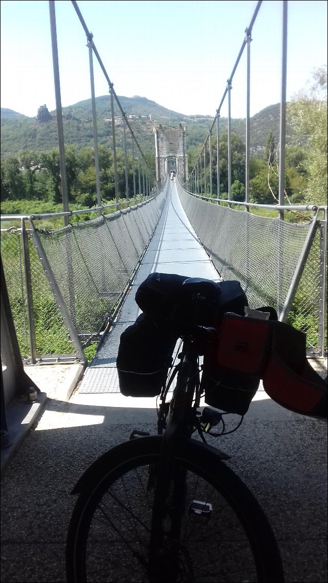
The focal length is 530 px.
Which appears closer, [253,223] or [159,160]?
[253,223]

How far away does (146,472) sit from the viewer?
4.68ft

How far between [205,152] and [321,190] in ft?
85.2

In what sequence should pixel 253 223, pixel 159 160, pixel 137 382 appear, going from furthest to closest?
pixel 159 160
pixel 253 223
pixel 137 382

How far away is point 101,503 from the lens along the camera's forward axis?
1380 millimetres

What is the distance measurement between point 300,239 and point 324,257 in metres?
0.20

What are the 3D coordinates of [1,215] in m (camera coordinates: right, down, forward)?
(-0.61, -0.29, 1.99)

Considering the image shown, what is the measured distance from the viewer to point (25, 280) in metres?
3.36

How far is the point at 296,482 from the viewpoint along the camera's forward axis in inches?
73.2

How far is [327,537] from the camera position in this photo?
1.40 meters

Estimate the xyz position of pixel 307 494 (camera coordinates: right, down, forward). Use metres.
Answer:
(0.48, 0.68, 1.77)

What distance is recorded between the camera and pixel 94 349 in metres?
4.24

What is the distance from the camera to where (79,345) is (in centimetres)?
349

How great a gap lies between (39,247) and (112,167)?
368 inches

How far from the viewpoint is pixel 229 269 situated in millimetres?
6137

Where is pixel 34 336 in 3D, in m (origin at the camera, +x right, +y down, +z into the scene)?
(-0.84, 0.29, 3.41)

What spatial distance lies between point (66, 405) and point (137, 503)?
1181 mm

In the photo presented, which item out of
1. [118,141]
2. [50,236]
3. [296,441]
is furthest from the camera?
[118,141]

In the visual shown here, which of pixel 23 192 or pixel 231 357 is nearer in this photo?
pixel 231 357

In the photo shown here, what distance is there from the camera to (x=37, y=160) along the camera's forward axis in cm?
307

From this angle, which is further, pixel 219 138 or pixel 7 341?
pixel 219 138

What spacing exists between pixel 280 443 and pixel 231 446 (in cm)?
20

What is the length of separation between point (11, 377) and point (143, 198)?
71.4 ft
